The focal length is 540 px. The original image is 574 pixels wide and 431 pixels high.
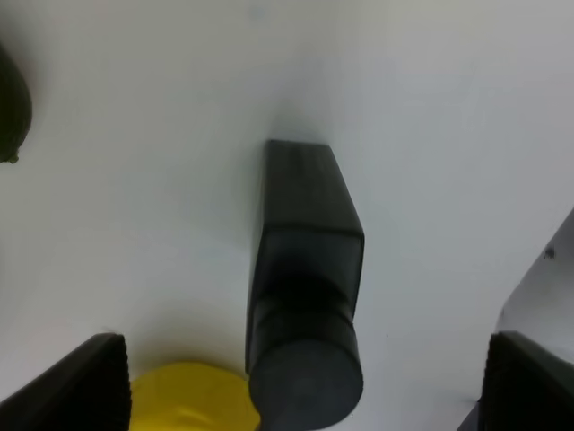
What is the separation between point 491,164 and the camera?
0.898ft

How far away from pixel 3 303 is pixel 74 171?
91mm

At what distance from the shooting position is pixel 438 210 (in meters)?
0.28

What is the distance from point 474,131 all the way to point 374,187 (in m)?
0.06

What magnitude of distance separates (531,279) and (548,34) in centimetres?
13.1

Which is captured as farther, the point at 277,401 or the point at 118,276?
the point at 118,276

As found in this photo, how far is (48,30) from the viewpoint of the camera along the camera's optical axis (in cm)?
24.3

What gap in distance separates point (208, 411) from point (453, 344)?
0.15 meters

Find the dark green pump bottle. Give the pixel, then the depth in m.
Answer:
[309,198], 0.186 m

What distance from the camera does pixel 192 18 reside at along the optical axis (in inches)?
9.54

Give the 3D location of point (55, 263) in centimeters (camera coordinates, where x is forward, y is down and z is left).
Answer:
(29.1, 2.3, 12.6)

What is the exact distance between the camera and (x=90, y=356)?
106mm

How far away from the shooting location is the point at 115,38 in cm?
24.5

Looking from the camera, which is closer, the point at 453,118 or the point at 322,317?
the point at 322,317

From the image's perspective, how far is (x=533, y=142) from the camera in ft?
0.88

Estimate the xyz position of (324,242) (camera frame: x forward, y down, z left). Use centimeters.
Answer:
(16.5, 0.7, -1.0)

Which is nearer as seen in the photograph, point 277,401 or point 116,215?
point 277,401

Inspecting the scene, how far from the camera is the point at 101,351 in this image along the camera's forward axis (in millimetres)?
108
